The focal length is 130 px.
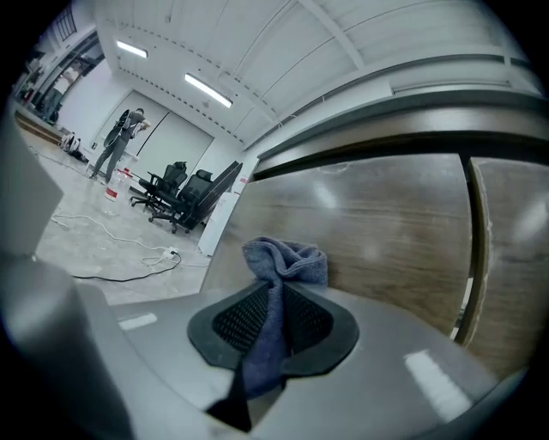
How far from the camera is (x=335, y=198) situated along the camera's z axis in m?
0.12

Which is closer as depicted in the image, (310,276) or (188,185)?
(310,276)

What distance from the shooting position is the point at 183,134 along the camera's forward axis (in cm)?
261.2

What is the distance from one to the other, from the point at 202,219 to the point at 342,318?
8.910 ft

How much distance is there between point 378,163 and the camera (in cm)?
9.4

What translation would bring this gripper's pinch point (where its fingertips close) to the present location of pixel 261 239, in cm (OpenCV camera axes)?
(-0.9, -3.4, 0.8)

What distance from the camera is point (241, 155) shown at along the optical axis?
3546mm

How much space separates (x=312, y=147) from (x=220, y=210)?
1.50 m

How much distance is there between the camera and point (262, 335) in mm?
85

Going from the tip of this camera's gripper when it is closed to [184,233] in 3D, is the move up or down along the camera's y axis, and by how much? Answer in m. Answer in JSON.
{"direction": "down", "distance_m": 0.173}

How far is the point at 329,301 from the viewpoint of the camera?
0.07m

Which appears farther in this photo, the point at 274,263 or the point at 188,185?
the point at 188,185

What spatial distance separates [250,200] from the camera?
0.26 metres

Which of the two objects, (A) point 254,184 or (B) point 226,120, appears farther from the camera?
(B) point 226,120

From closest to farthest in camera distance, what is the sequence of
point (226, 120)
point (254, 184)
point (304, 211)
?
1. point (304, 211)
2. point (254, 184)
3. point (226, 120)

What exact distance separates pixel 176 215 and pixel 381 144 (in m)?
2.51

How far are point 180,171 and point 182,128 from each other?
1810mm

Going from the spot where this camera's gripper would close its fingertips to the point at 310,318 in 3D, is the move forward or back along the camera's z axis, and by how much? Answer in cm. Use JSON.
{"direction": "back", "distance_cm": 3.7}

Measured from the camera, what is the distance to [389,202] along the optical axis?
7.7cm

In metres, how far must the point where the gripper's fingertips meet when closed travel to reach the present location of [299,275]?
0.03

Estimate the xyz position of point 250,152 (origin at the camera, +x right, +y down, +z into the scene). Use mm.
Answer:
(-747, -1728, 3105)

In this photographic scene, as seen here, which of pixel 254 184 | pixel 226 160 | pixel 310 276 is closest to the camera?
pixel 310 276

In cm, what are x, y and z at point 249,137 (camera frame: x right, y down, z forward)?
(-81.0, -224.3, 314.6)

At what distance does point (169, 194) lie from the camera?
156.1 cm

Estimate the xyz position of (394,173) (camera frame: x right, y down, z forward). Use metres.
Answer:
(0.094, -0.037, 0.081)

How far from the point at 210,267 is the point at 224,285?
0.10 m
